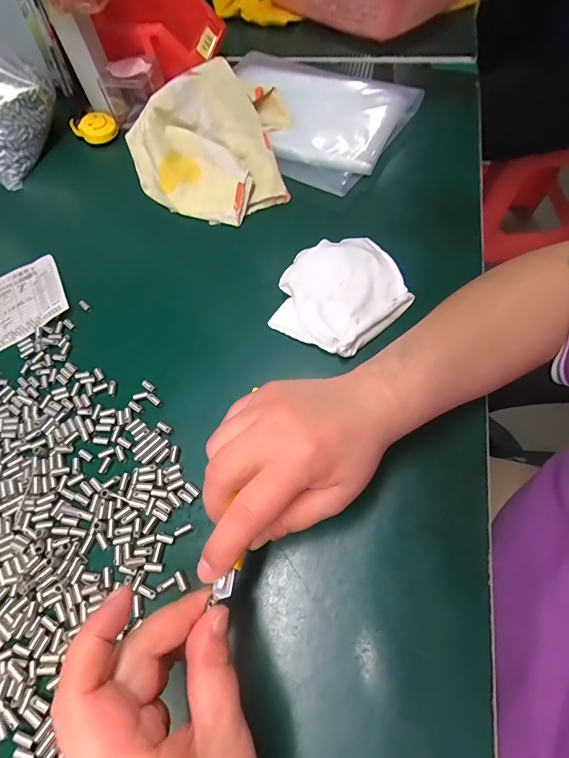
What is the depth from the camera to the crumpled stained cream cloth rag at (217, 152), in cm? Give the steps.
Edge pixels: (214, 57), (214, 224)
Physical size across the view ≈ 17.4 cm
Apparent size = 224 − 57 = 167 px
Focal length ≈ 390 px
Distance = focal length × physical size ÷ apparent size = 390 × 17.4 ÷ 167 = 40.6 cm
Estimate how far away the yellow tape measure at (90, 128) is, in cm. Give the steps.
Edge pixels: (70, 128), (118, 128)
Physical size across the view ≈ 6.0 cm
Apparent size = 118 − 70 = 48 px
Distance = focal length × physical size ÷ apparent size = 390 × 6.0 ÷ 48 = 48.8 cm
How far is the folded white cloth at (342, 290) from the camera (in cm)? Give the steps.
Edge pixels: (293, 339), (382, 249)
Physical size across the view ≈ 10.8 cm
Apparent size = √((382 − 293)² + (339 − 249)²) = 127 px
Distance = focal length × physical size ÷ apparent size = 390 × 10.8 ÷ 127 = 33.2 cm
